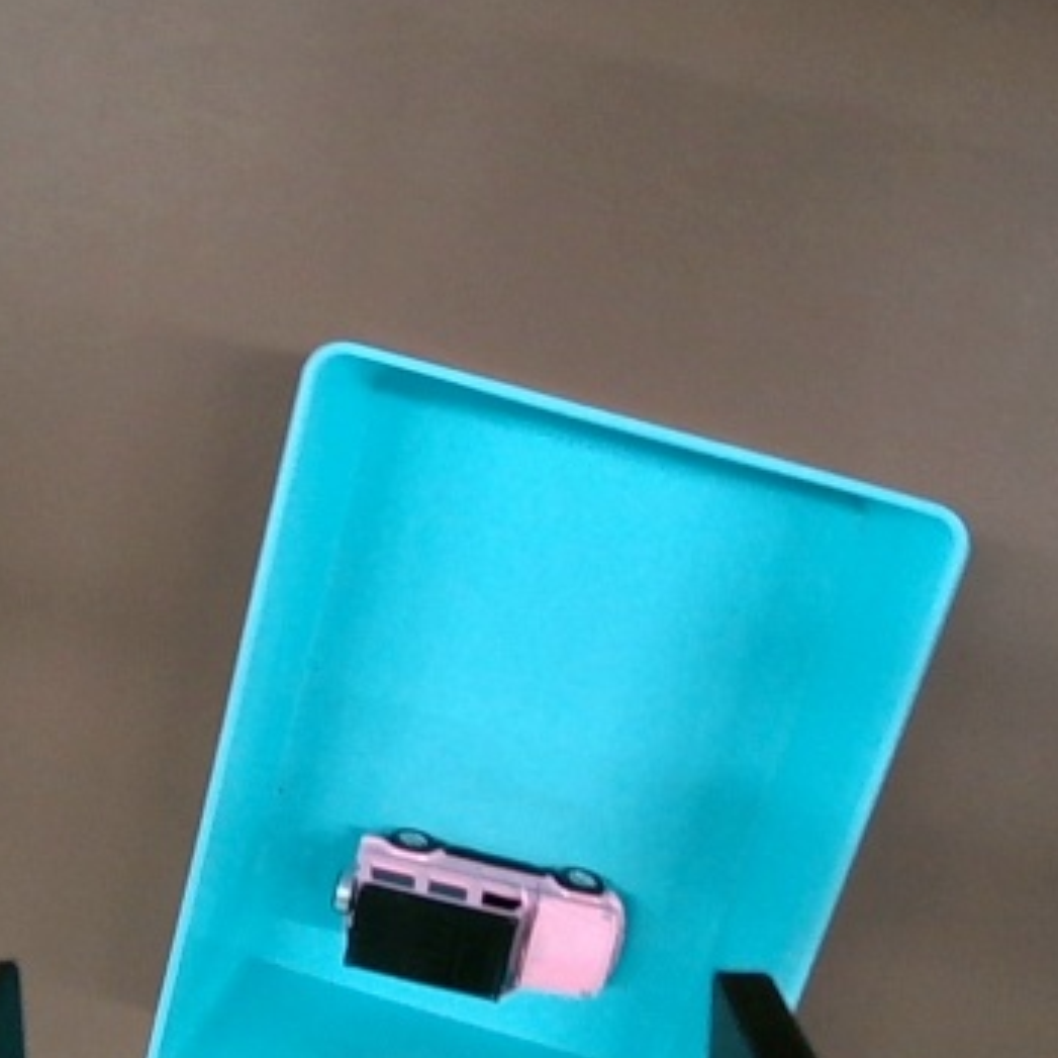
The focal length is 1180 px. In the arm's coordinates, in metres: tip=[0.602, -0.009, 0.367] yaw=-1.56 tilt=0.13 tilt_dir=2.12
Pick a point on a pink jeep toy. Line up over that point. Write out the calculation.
Pink jeep toy: at (483, 923)
Where the gripper would land: (509, 552)
Error right in the image ≈ -0.010 m
Error up in the image ≈ -0.155 m
Image right, in the arm's axes = (cos(yaw), sin(yaw)) = (cos(-1.56), sin(-1.56)) = (0.011, -1.000)
Image up, in the arm's axes = (-sin(yaw), cos(yaw)) = (1.000, 0.011)
Move = error right · image right + error up · image up = -0.010 · (0.011, -1.000) + (-0.155) · (1.000, 0.011) = (-0.155, 0.008) m
New position = tip + move = (0.602, -0.009) + (-0.155, 0.008) = (0.447, -0.001) m
Distance to move = √((-0.155)² + 0.008²) = 0.155 m
Lined up already (within 0.02 m)? 0.155 ≥ 0.02, so no
